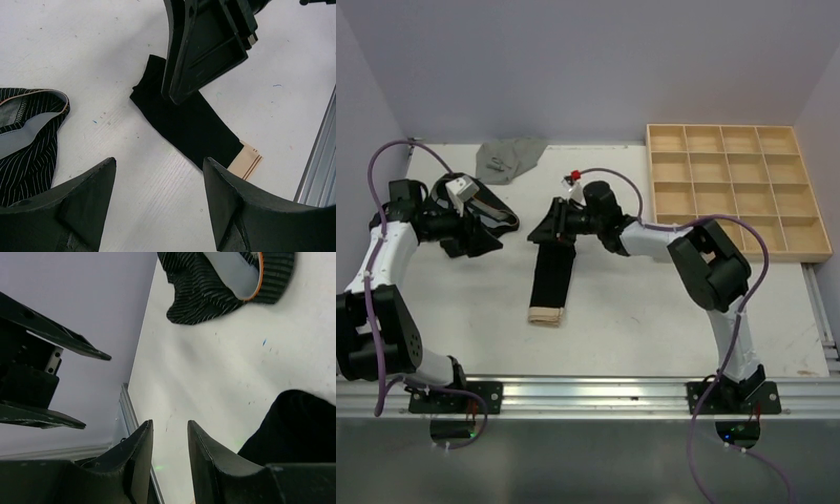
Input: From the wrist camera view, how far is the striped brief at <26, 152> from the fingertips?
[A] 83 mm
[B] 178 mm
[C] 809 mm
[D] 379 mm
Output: [B] 178 mm
